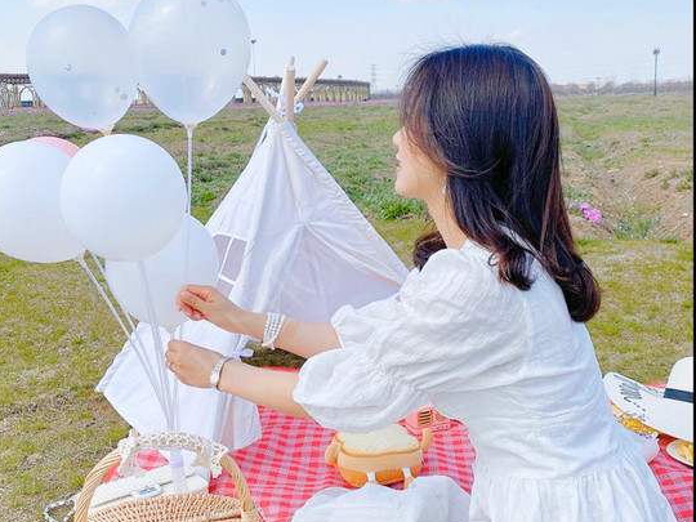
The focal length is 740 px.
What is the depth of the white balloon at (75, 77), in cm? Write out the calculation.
Opposite edges: (83, 5), (83, 130)
Actual size ≈ 32.5 cm
Size in the image = 130 − 5 = 125 px
Depth = focal length × actual size / size in the image = 740 × 32.5 / 125 = 192.4 cm
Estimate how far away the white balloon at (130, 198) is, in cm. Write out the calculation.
Opposite edges: (123, 133), (123, 262)
Actual size ≈ 28.2 cm
Size in the image = 262 − 133 = 129 px
Depth = focal length × actual size / size in the image = 740 × 28.2 / 129 = 161.8 cm
